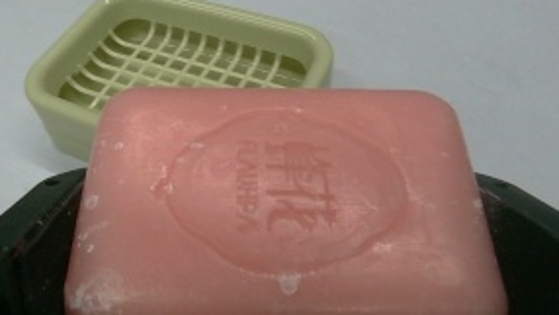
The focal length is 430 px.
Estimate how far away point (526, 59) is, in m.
0.21
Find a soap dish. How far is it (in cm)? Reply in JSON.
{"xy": [153, 38], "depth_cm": 21.8}
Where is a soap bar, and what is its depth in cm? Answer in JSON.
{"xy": [282, 225], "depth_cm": 7.4}
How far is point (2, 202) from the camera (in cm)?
18.9
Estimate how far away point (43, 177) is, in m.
0.19
